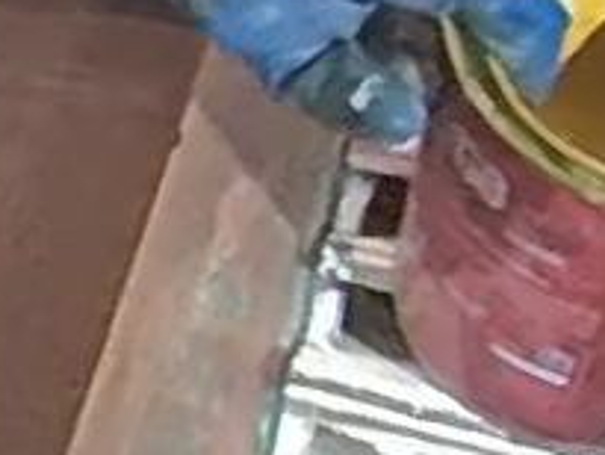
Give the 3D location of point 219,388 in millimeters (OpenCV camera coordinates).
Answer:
(-24, 47, 534)

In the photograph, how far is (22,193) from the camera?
102.4 cm

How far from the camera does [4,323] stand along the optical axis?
0.976m

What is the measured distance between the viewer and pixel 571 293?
0.461 metres

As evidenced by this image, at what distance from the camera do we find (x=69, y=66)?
3.500ft

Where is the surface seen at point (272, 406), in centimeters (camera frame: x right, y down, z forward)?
(-0.9, 5.2, 53.0)

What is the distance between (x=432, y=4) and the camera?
43.0 centimetres

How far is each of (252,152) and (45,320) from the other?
0.424 metres

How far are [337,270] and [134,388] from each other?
0.072 m

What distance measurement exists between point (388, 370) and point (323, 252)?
45 millimetres

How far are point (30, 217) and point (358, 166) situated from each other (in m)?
0.477

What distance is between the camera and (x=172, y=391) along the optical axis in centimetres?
53.4

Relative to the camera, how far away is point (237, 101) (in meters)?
0.592

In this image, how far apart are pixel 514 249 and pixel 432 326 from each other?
3.68 inches

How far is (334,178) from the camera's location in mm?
572

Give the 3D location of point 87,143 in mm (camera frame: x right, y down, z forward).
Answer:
(-124, -48, 1043)

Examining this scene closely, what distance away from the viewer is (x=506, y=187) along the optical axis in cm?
44.7
